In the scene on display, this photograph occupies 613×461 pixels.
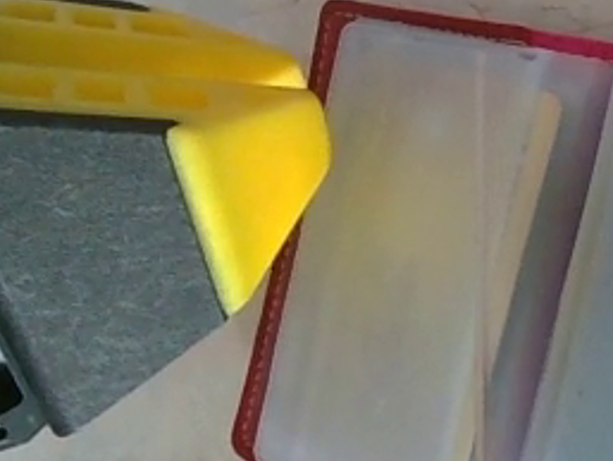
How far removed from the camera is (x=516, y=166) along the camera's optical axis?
15.9 centimetres

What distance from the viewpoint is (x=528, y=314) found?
16.1cm

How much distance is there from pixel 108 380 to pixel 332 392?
47 millimetres

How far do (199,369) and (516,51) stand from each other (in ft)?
0.402

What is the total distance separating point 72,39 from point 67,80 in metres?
0.027

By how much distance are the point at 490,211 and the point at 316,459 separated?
0.068 m

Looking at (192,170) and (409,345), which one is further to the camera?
(409,345)

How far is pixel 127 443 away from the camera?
272mm

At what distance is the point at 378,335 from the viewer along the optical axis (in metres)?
0.181

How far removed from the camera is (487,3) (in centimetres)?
17.7

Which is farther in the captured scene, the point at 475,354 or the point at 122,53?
the point at 122,53

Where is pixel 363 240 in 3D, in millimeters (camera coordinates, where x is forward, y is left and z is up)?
(186, -12, -2)

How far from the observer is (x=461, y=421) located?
0.165m

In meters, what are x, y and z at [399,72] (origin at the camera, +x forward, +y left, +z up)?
(0.184, -0.018, 0.031)

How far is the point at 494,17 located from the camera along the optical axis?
17.5 centimetres

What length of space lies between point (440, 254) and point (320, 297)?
1.40 inches

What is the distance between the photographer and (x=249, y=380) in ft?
0.704

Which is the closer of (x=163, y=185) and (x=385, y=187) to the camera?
(x=163, y=185)

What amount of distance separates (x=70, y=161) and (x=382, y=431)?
3.00 inches

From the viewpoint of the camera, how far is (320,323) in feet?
0.642

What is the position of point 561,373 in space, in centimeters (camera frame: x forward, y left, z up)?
(15.3, -4.3, -2.4)
